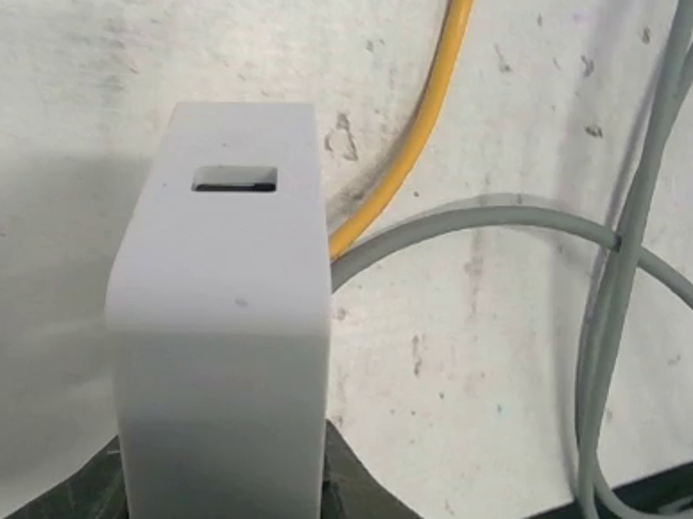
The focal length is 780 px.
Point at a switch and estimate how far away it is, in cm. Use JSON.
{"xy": [222, 315], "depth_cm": 7.5}
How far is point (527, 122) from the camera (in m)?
0.27
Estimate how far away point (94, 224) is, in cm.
18.9
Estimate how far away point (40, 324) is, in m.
0.19
